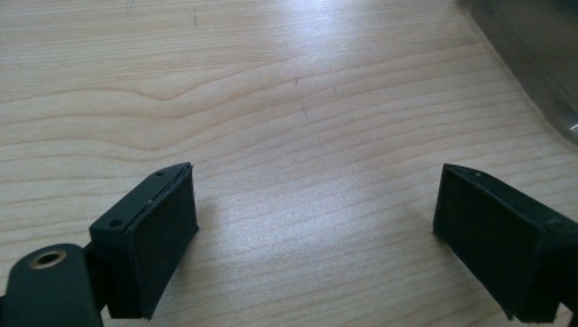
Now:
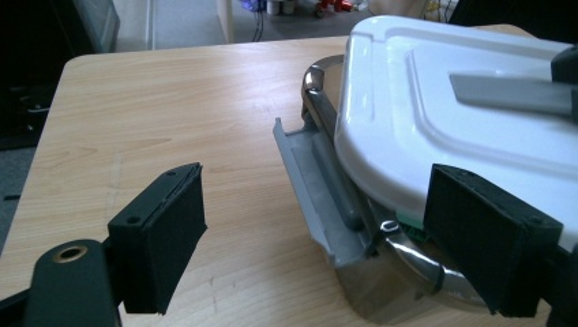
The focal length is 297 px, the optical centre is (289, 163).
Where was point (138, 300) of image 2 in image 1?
on the gripper
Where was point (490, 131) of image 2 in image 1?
out of view
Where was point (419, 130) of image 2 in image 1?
out of view
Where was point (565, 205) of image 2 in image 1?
out of view
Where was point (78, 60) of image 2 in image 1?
out of view
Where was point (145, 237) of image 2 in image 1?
on the gripper
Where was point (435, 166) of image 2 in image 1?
on the gripper
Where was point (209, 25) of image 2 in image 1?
out of view
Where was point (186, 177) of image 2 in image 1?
on the gripper
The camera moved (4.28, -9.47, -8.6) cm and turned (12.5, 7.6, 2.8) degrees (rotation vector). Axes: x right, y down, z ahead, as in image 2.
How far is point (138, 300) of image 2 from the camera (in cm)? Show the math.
In image 1: it moves with the camera, so can't triangulate
Depth ≈ 6.7 cm
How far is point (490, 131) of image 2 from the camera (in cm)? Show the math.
In image 1: out of view, so can't triangulate
Depth ≈ 14.5 cm
